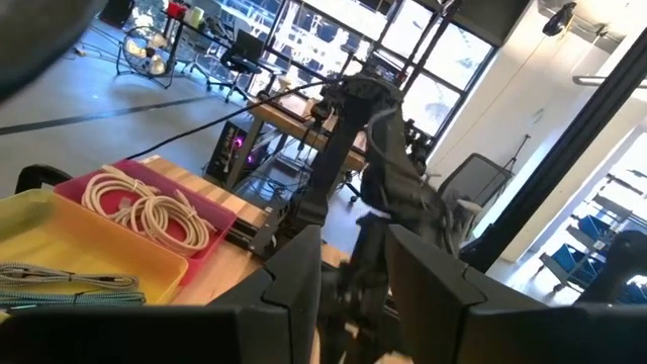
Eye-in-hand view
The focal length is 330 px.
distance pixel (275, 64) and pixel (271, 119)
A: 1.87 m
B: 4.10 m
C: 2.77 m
C
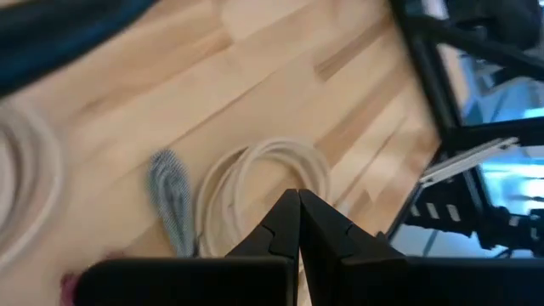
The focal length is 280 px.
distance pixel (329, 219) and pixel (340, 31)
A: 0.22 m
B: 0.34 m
B
